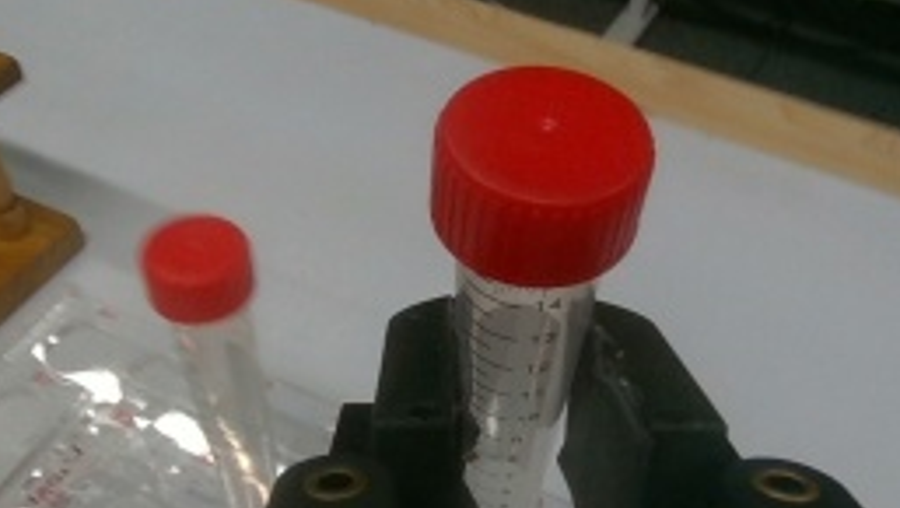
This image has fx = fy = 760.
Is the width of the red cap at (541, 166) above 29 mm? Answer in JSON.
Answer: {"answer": false}
